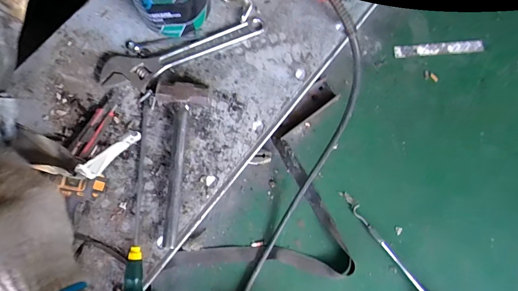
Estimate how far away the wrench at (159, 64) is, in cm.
66.8
